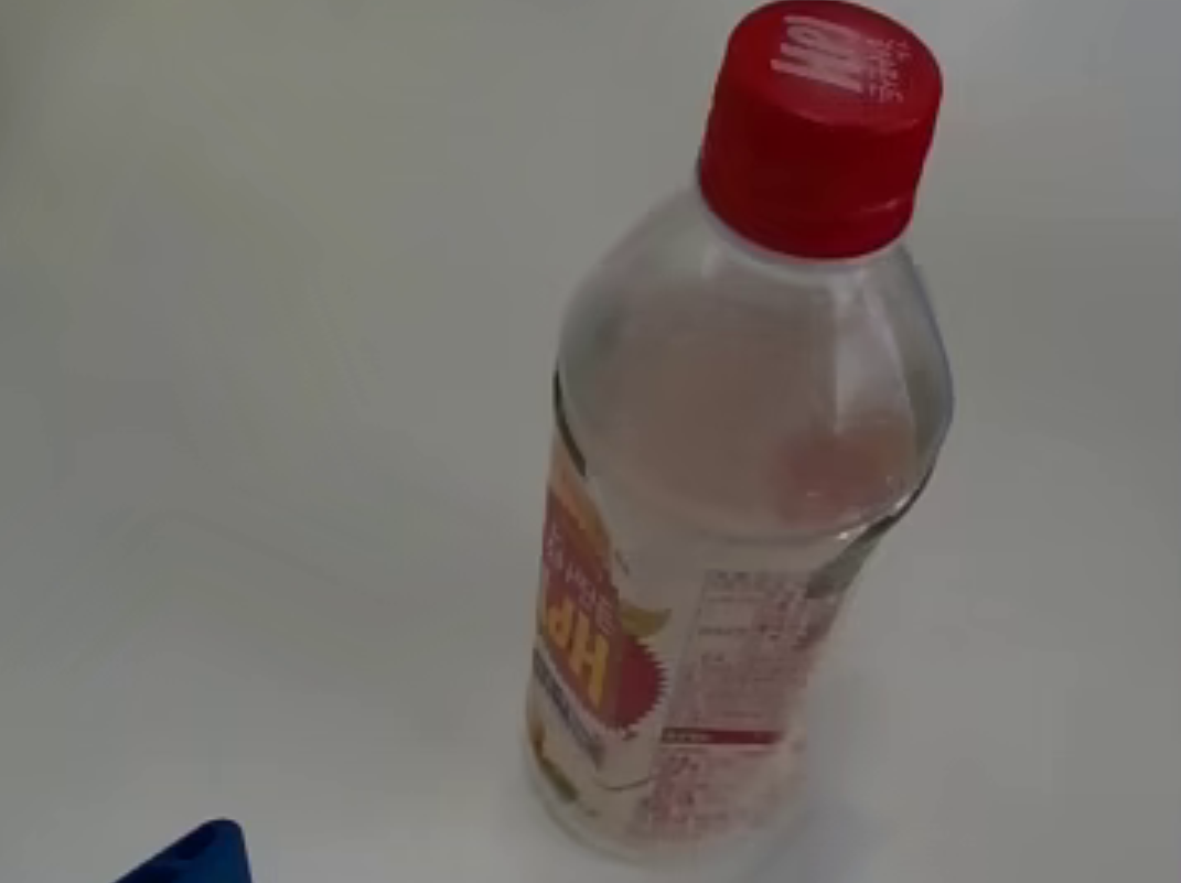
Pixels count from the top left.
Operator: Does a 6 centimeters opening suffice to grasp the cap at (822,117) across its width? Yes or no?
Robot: Yes.
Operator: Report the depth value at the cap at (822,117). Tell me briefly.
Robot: The cap at (822,117) lies at roughly 166 millimeters from the camera.
